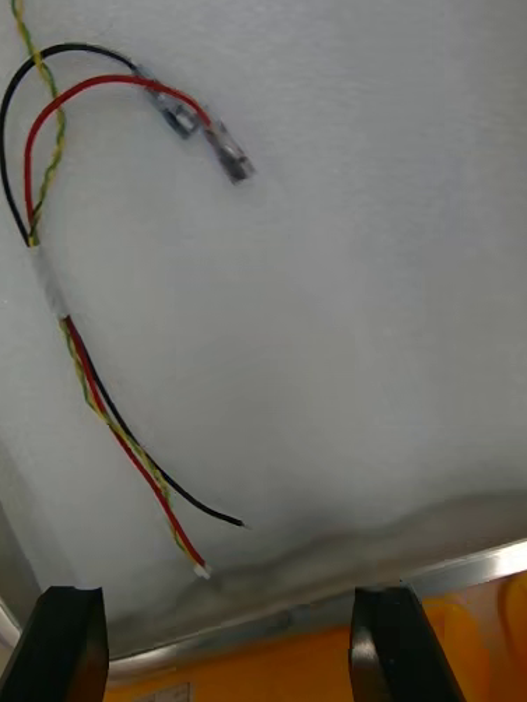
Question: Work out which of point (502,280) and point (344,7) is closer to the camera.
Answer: point (344,7)

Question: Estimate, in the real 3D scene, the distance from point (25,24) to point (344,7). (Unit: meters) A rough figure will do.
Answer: 0.09

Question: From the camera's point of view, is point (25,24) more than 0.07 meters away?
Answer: Yes.

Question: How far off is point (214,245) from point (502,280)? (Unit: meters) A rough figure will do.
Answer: 0.09

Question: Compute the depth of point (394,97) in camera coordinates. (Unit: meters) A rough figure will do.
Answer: 0.15

